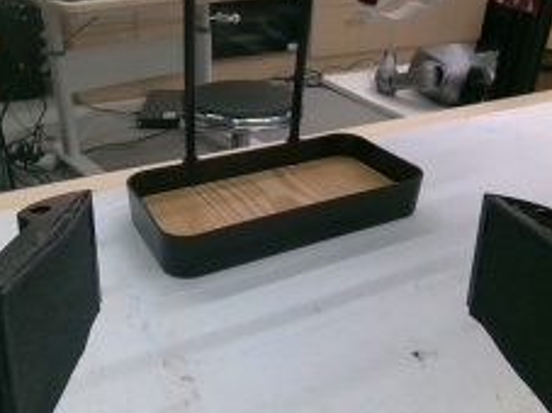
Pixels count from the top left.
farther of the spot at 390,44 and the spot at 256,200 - the spot at 390,44
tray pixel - 278,236
